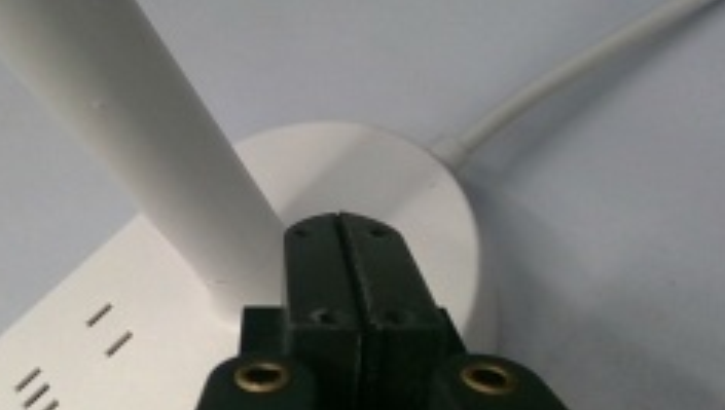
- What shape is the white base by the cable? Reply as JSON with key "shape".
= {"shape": "round"}
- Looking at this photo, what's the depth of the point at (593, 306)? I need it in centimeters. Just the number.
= 16.6
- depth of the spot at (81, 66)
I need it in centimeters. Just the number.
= 9.7
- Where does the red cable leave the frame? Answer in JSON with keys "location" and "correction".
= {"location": "top right", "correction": "the cable is white, not red"}
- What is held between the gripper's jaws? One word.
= Nothing
